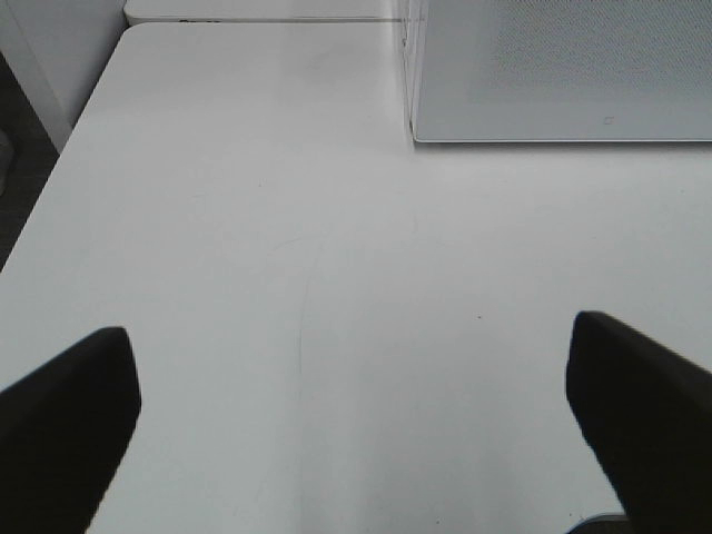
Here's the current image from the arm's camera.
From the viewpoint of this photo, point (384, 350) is 16.1 inches away.
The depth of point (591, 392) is 4.4 inches.
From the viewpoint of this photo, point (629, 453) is 3.9 inches away.
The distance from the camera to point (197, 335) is 16.5 inches.
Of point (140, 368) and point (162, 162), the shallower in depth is point (140, 368).
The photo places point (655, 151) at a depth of 21.4 inches.
